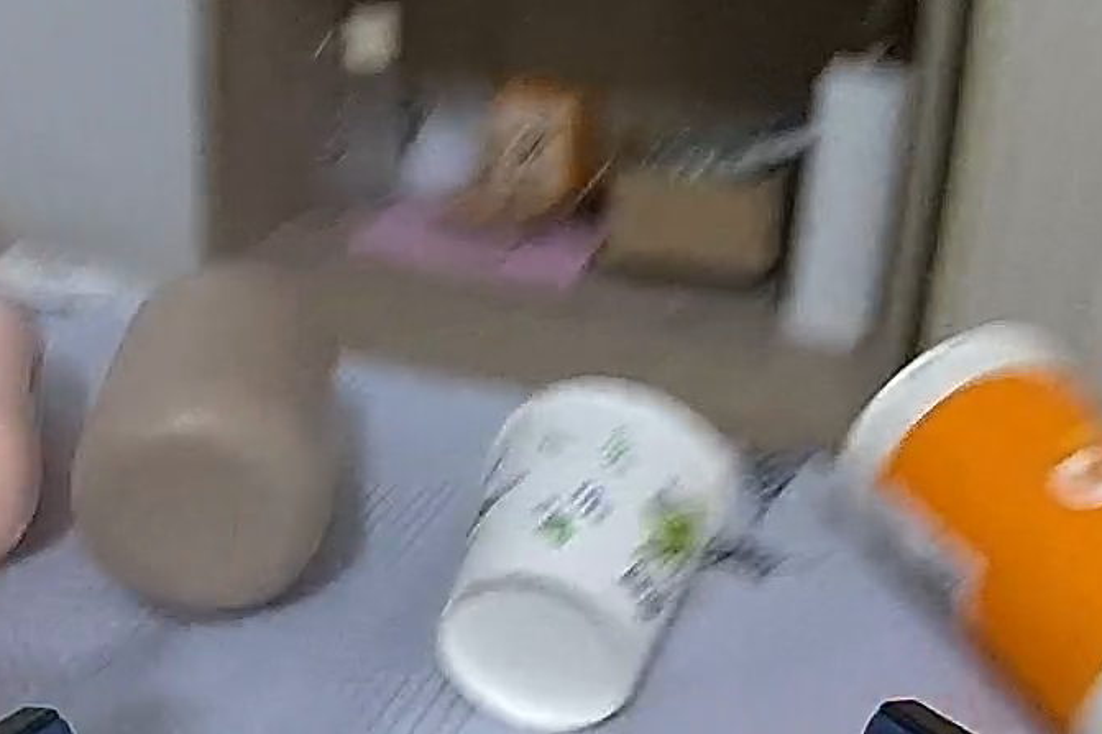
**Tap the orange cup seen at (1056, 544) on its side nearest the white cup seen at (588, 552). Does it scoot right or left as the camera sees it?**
Right

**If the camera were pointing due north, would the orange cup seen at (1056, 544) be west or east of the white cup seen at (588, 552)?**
East

